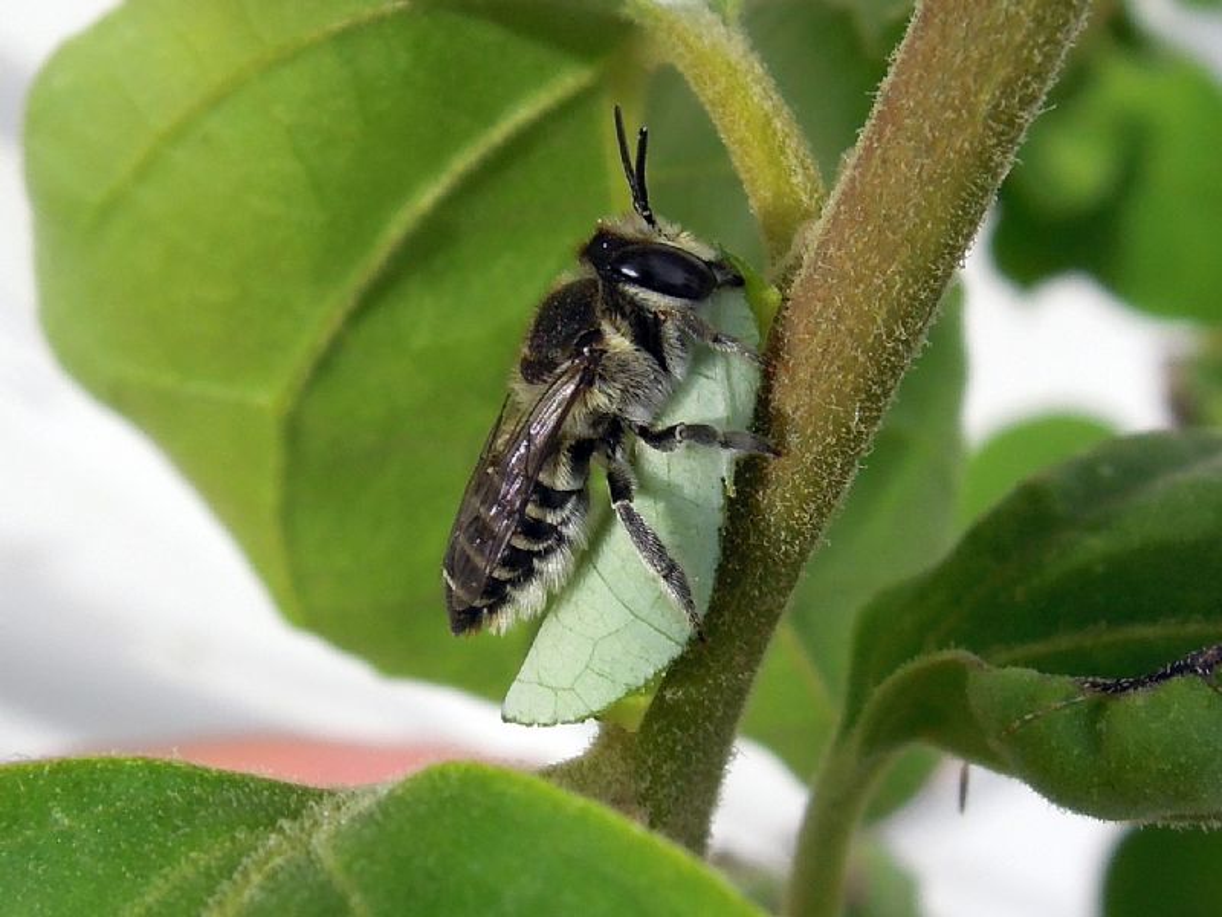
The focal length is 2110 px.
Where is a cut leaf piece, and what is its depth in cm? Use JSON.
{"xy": [611, 570], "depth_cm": 4.7}
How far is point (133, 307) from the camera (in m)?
0.06
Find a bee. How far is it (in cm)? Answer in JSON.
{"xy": [588, 414], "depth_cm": 5.0}
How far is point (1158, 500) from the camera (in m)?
0.05
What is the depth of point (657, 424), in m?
0.05
